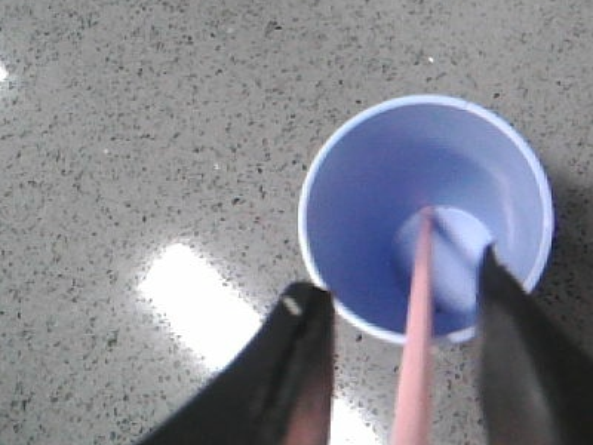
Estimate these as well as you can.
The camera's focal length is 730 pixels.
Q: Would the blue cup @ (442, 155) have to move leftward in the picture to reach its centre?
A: Yes.
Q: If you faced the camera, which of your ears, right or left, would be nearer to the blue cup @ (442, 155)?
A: Left.
